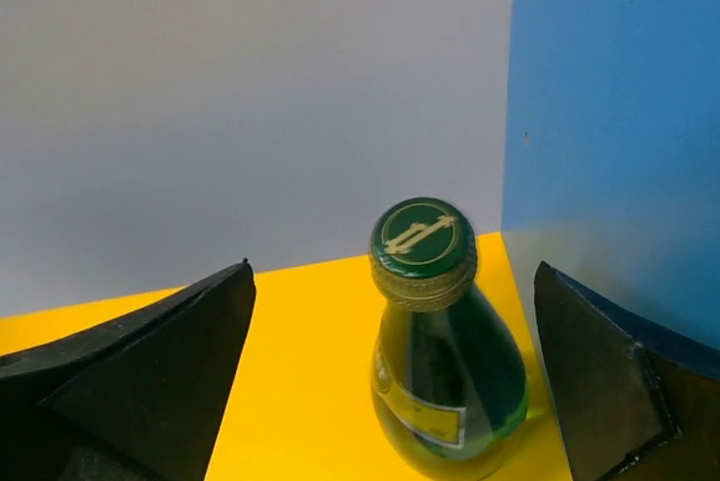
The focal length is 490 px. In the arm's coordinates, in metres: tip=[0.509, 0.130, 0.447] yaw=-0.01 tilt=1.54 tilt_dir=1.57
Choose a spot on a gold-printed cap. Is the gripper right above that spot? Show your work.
Gold-printed cap: pixel (424, 236)
Spot straight below the gripper: (392, 277)
Gap right in the image ≈ 0.013 m
Gap up in the image ≈ -0.006 m (measured in the arm's xy plane; from this camera angle, the point appears above the landing spot)
Image right, in the arm's axes = (cos(yaw), sin(yaw)) = (cos(-0.01), sin(-0.01)) = (1.000, -0.010)
Image up, in the arm's axes = (-sin(yaw), cos(yaw)) = (0.010, 1.000)
Move = gap right · image right + gap up · image up = 0.013 · (1.000, -0.010) + (-0.006) · (0.010, 1.000) = (0.013, -0.006) m
Goal = tip + move = (0.509, 0.130) + (0.013, -0.006) = (0.522, 0.124) m
Length of the move = √(0.013² + (-0.006)²) = 0.014 m
Lined up (within 0.02 m)? 0.014 < 0.02, so yes
